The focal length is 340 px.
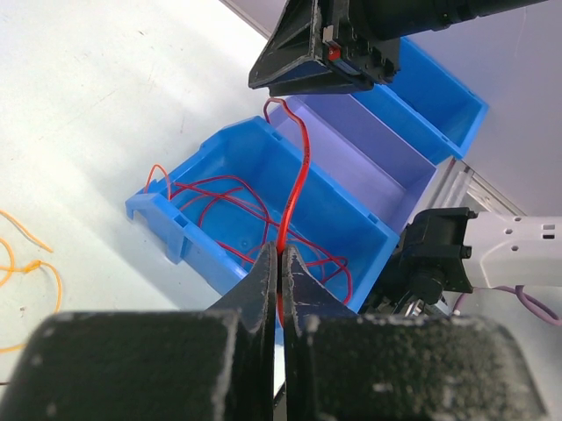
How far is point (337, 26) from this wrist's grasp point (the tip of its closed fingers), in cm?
14.0

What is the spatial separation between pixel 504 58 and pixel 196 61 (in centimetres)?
45.6

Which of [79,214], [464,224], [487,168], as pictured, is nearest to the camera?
[464,224]

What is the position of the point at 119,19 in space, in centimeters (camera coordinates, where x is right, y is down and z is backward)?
(-24.6, -29.0, -50.8)

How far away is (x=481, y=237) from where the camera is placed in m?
0.325

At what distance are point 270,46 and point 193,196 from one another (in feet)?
0.724

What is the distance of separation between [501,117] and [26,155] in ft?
2.179

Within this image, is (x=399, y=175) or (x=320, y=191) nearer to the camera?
(x=320, y=191)

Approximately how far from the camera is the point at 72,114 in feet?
1.375

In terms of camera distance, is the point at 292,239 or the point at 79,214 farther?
the point at 292,239

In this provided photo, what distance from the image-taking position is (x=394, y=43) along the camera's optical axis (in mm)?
239

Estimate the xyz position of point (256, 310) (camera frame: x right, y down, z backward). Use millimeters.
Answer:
(-6, 23, -81)

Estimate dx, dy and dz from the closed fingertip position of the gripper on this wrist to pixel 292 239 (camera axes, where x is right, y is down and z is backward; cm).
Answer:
(1.3, 1.5, -29.2)

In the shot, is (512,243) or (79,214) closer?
(512,243)

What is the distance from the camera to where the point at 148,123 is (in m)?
0.450

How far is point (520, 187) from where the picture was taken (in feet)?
1.969

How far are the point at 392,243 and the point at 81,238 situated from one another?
13.02 inches

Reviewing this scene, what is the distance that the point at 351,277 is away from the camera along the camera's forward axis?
1.178ft

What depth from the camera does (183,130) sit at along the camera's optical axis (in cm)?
46.3

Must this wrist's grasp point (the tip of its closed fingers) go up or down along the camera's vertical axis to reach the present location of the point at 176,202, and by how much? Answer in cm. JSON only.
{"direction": "up", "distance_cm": 3.1}

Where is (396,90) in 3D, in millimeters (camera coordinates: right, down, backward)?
(198, -216, -600)

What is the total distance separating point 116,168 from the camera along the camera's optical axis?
1.341ft

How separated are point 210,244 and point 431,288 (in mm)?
226

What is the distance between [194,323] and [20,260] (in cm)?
39.4

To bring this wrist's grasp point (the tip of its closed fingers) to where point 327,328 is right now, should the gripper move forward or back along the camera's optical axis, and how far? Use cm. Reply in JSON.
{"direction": "back", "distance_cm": 11.6}

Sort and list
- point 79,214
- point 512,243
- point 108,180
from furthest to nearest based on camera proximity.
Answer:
point 108,180
point 79,214
point 512,243

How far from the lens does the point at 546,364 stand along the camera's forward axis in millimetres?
499
